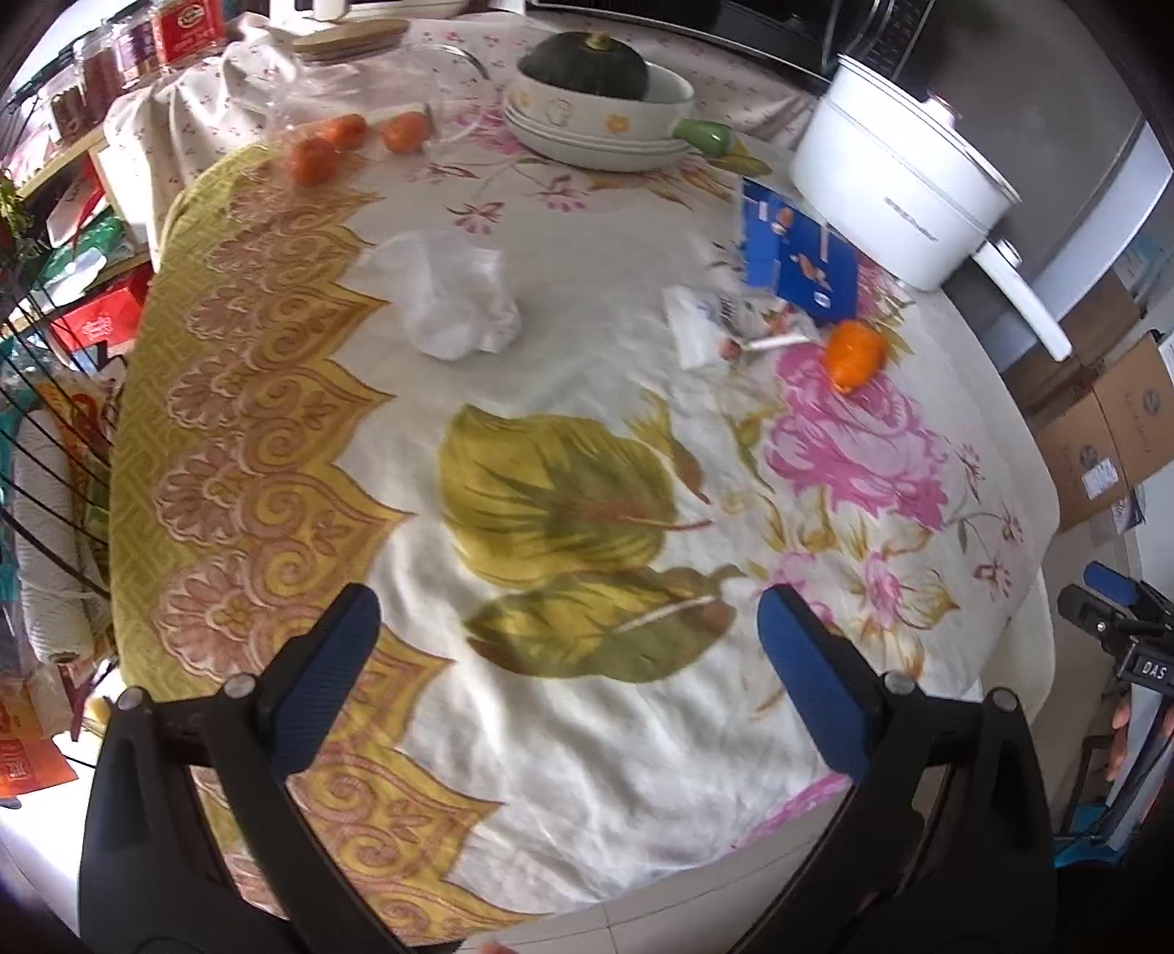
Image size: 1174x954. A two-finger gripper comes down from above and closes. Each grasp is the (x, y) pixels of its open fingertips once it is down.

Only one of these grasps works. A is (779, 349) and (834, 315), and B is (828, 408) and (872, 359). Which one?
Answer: B

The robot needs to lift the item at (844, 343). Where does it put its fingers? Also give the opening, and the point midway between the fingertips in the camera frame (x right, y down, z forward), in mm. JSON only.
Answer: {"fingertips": [[809, 338], [872, 398]], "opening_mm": 59, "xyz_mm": [179, -61, 251]}

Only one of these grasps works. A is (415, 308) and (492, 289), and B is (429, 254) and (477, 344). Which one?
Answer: B

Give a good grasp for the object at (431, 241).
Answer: [[369, 332], [523, 266]]

